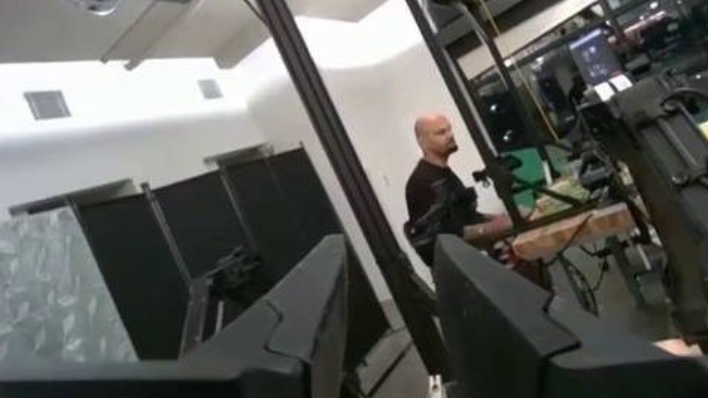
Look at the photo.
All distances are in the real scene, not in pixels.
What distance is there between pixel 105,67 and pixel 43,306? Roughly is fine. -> That's roughly 2.5 m.
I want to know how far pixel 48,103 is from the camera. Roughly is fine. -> Roughly 3.4 m from the viewpoint.
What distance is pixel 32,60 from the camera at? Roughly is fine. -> I'd say 3.5 m.
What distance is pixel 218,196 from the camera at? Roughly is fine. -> Around 3.0 m.
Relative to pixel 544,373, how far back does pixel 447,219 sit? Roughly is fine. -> Close to 2.0 m.
